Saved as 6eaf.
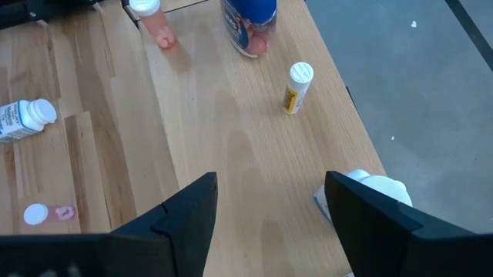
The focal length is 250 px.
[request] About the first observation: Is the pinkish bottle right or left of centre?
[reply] left
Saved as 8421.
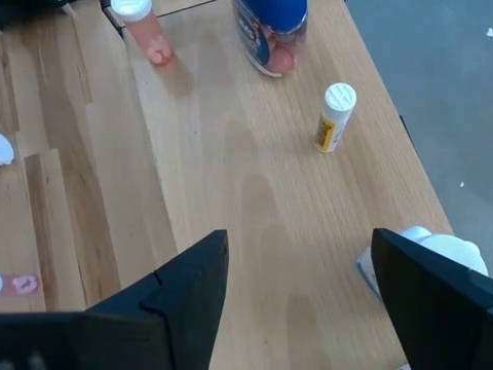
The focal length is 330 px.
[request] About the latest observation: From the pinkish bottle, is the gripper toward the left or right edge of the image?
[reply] right
